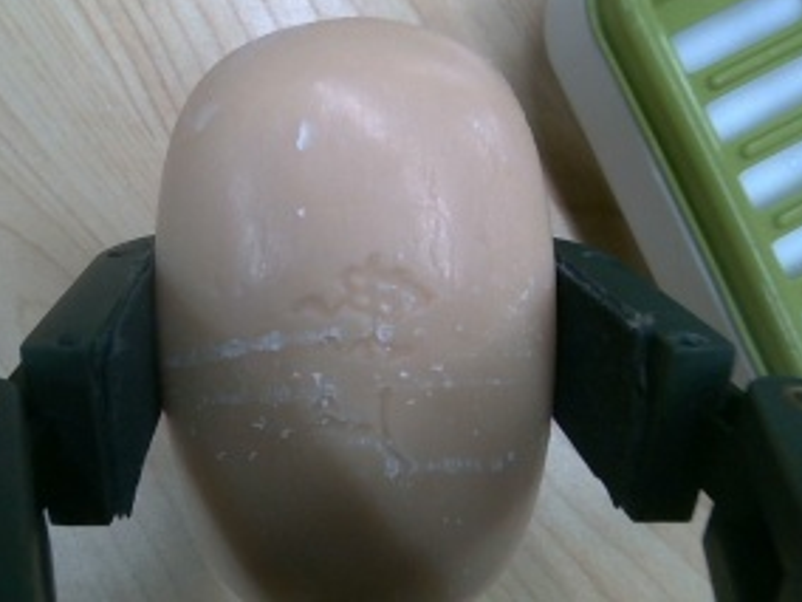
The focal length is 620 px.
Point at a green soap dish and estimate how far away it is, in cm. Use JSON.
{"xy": [729, 29], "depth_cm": 13.9}
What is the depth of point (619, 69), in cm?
11.3
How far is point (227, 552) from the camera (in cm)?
8.4
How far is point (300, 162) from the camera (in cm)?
7.6
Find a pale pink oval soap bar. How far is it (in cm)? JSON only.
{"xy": [354, 252], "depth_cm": 7.5}
